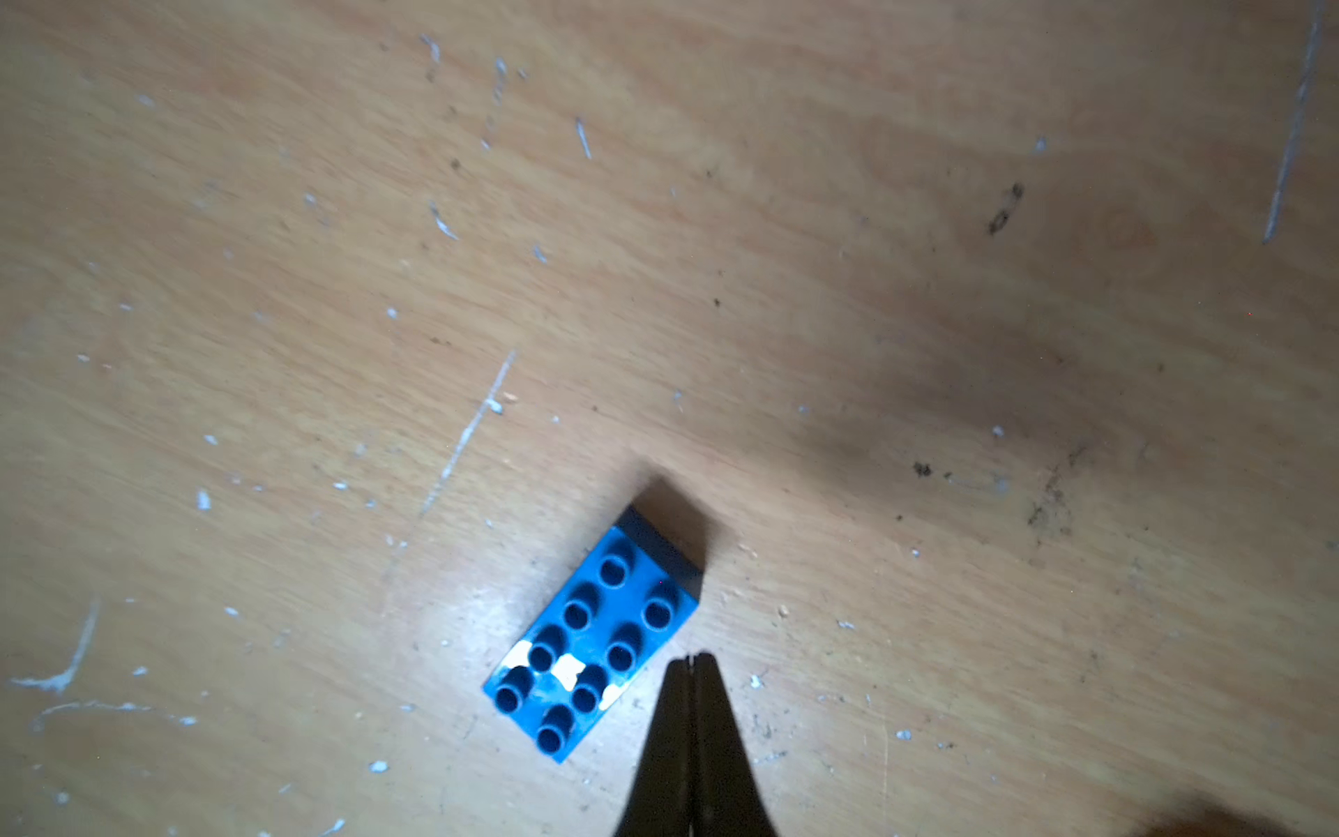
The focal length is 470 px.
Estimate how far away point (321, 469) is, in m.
0.155
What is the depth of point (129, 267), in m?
0.156
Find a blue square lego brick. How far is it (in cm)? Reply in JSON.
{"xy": [630, 594], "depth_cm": 12.6}
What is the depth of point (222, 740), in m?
0.170
